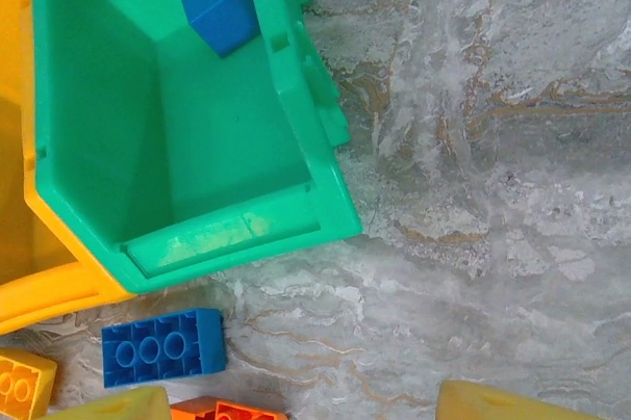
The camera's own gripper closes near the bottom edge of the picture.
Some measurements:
what is distance of the orange lego located at (11,379) to the camera 24.3 centimetres
How far left/right must the TCP travel to sit in line with the blue lego located at (174,345)? 6.3 centimetres left
Along the gripper's forward direction, how far do the fingertips have left to the blue lego located at (174,345)? 9.4 centimetres
Where's the orange lego located at (11,379) relative to the claw, left or right? Left
